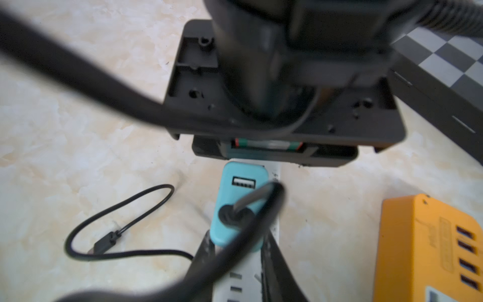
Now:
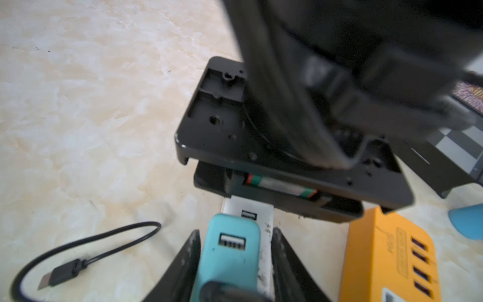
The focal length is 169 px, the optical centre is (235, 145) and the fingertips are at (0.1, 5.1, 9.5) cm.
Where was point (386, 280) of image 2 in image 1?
[429, 278]
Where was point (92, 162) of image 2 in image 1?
[108, 180]
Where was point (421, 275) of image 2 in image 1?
[468, 267]
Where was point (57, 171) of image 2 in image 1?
[76, 195]
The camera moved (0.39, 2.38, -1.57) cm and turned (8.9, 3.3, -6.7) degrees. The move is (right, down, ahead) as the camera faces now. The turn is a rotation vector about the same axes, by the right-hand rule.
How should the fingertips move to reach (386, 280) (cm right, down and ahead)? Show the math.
Match in image 1: (429, 278)
Lens distortion: small
With the camera's turn undone = (429, 278) rotated by (-8.9, -3.3, 6.7) degrees = (416, 341)
Shift in y = 341 − 280 = 61 px
Pixels from centre = 341 − 145 = 196 px
Depth = (focal length × move down − pixels from centre × move ahead) / shift = (169 × 2.38 − 196 × (-1.57)) / 61 = (402.22 − (-307.72)) / 61 = 709.94 / 61 = 11.6 cm
Right of the camera ≈ 10.4 cm
Down from the camera ≈ 8.7 cm
From the fingertips = (right, down, depth) − fingertips = (10.4, 8.7, 11.6) − (0.1, 5.1, 9.5) = (10.3, 3.6, 2.1) cm
Would closing now pinch that exact spot? no
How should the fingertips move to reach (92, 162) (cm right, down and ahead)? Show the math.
Match in image 1: (108, 180)
Lens distortion: small
With the camera's turn undone = (108, 180) rotated by (-8.9, -3.3, 6.7) degrees = (81, 194)
Shift in y = 194 − 162 = 32 px
Pixels from centre = 194 − 145 = 49 px
Depth = (focal length × move down − pixels from centre × move ahead) / shift = (169 × 2.38 − 49 × (-1.57)) / 32 = (402.22 − (-76.93)) / 32 = 479.15 / 32 = 15.0 cm
Right of the camera = (x − centre x) × depth / focal length = (92 − 235) × 15.0 / 169 = -12.7 cm
Down from the camera = (y − centre y) × depth / focal length = (162 − 145) × 15.0 / 169 = 1.5 cm
From the fingertips = (right, down, depth) − fingertips = (-12.7, 1.5, 15.0) − (0.1, 5.1, 9.5) = (-12.8, -3.6, 5.5) cm
Would closing now pinch that exact spot? no
